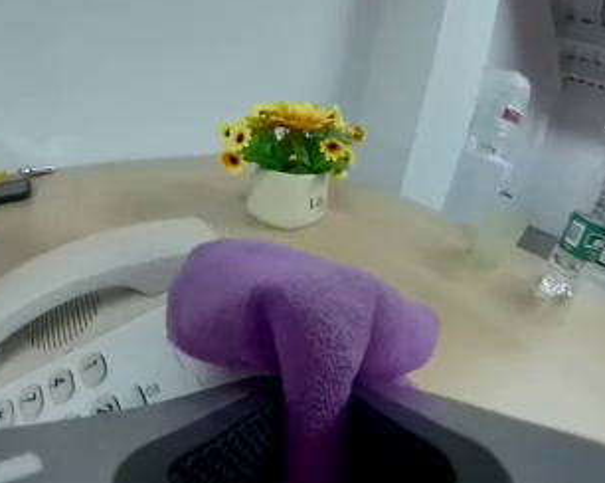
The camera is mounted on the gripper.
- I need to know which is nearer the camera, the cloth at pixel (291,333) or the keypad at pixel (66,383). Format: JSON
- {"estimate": "cloth"}
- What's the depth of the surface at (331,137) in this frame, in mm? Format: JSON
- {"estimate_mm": 378}
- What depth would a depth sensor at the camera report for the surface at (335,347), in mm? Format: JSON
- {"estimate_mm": 94}
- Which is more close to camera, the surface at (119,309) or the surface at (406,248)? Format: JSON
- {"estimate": "surface at (119,309)"}
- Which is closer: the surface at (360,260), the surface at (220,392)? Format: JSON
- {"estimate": "surface at (220,392)"}
